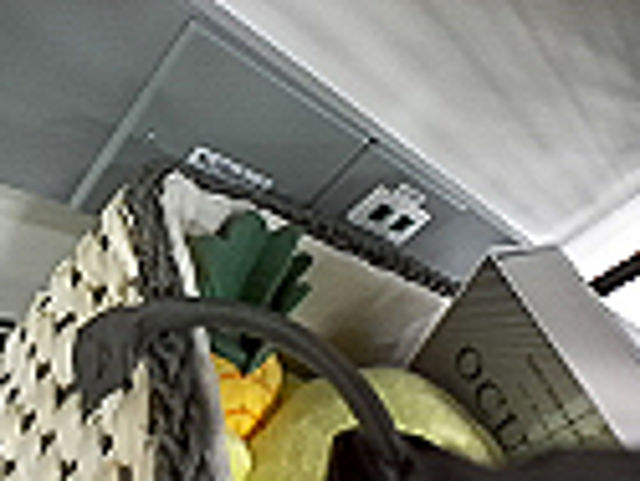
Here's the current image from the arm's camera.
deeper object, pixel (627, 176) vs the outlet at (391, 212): pixel (627, 176)
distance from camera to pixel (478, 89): 34.8 cm
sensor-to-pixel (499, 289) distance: 24.2 cm
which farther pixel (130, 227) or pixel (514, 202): pixel (514, 202)
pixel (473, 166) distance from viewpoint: 41.4 cm
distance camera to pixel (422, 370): 30.7 cm
